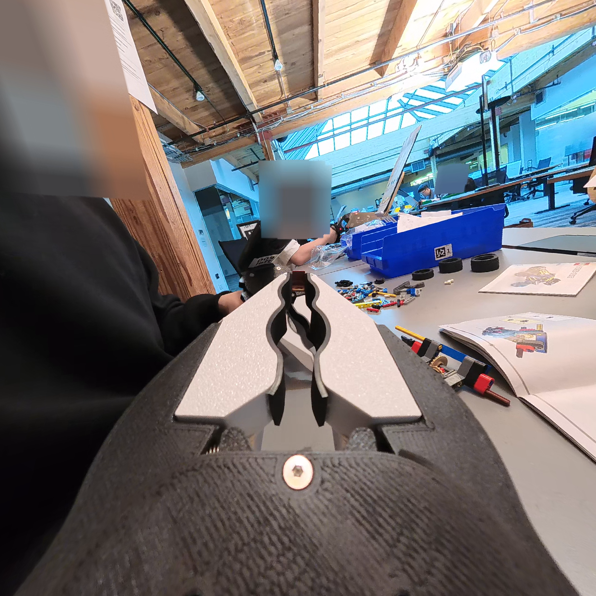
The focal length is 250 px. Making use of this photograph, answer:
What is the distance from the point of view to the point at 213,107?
435.2 centimetres

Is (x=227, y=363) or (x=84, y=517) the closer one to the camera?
(x=84, y=517)

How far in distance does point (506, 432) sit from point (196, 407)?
20.3 cm

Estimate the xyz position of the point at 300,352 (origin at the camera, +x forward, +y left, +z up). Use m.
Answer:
(0.274, -0.003, -0.059)

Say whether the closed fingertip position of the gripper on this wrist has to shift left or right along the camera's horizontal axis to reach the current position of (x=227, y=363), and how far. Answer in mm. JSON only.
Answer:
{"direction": "left", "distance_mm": 22}

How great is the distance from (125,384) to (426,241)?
2.007 ft

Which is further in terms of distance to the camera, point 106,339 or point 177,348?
point 177,348

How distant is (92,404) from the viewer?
21.0 cm

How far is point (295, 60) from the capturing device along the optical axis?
3.89 metres

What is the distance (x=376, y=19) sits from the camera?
351.7 centimetres

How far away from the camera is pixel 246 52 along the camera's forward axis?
11.354ft

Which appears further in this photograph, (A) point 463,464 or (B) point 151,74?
(B) point 151,74

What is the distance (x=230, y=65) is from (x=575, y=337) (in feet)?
14.43

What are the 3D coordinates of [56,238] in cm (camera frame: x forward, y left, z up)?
(23.1, 22.3, 5.5)

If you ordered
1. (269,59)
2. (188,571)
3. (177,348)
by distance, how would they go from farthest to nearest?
(269,59) → (177,348) → (188,571)

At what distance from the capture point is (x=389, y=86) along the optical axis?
15.198ft

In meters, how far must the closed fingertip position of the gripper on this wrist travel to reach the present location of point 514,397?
0.19

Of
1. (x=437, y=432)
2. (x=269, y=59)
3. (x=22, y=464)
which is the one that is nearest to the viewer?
(x=437, y=432)

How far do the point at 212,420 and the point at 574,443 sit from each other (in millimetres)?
213

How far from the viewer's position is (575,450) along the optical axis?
0.14m

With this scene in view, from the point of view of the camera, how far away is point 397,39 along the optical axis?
3.73 m

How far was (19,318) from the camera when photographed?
191mm

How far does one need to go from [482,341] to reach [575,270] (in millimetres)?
276

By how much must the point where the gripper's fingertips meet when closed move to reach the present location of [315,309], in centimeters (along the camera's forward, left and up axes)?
(-5.0, -0.7, -1.9)

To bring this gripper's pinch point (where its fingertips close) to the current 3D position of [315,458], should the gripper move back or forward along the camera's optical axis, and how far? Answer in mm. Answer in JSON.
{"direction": "back", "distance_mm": 101}

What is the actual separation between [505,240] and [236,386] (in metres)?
0.84

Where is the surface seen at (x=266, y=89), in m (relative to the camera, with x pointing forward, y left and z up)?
(4.346, 0.548, 3.618)
